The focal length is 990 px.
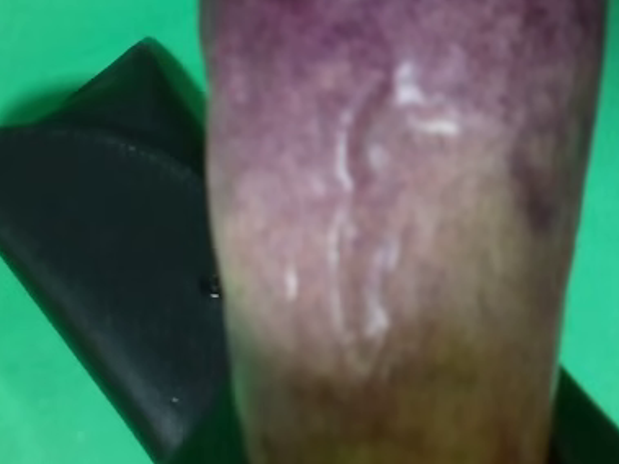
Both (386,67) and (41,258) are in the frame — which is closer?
(386,67)

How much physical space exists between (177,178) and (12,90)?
0.04 m

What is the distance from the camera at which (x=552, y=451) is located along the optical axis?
0.08 m

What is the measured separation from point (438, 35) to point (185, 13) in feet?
0.38

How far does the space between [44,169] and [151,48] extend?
0.092 feet

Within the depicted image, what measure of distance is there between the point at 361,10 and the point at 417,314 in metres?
0.02

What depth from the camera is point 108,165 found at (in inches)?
6.57

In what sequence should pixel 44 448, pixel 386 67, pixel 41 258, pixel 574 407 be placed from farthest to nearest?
pixel 44 448 > pixel 41 258 > pixel 574 407 > pixel 386 67

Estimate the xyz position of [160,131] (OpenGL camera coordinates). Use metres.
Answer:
(-0.025, 0.017, -0.168)

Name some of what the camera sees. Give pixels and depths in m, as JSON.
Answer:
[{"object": "eggplant", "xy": [405, 105], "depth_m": 0.067}]

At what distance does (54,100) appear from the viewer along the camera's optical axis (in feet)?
0.60

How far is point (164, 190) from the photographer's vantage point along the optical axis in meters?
0.17

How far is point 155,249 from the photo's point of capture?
167mm

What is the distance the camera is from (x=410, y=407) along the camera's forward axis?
0.07 meters

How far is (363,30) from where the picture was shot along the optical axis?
0.07 m

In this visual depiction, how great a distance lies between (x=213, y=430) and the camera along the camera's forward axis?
89 mm

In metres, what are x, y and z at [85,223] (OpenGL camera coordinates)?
(-0.038, 0.002, -0.169)

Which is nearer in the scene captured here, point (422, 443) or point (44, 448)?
point (422, 443)
